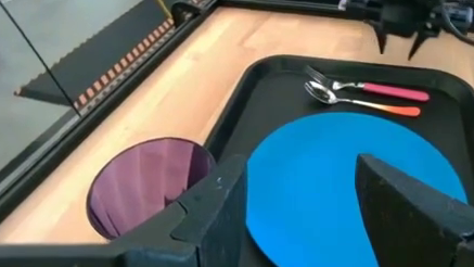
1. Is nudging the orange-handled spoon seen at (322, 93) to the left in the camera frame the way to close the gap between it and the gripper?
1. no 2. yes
2
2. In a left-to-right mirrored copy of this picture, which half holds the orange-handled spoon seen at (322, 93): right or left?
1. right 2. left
2
